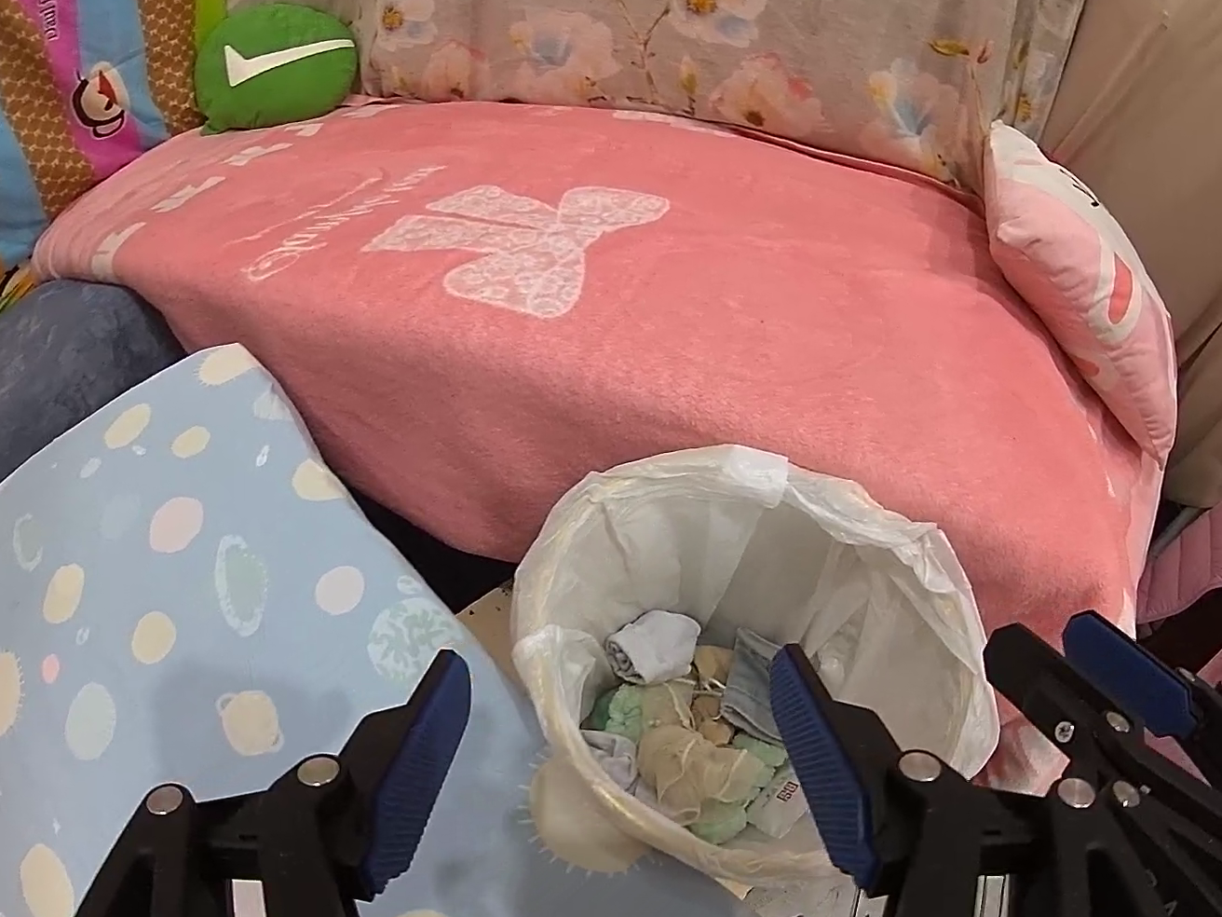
Is the white plastic bag or is the pink blanket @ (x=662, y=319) the farther one from the camera?
=> The pink blanket.
How wide does the hand have to open to take the grey-white sock? In meters, please. Round it.
=> 0.08 meters.
What's the distance from my viewpoint to the pink pillow? In meters, please. Round it.
=> 0.42 meters.
i need the depth for the white packet
In meters, please. Round it.
=> 0.39 meters.
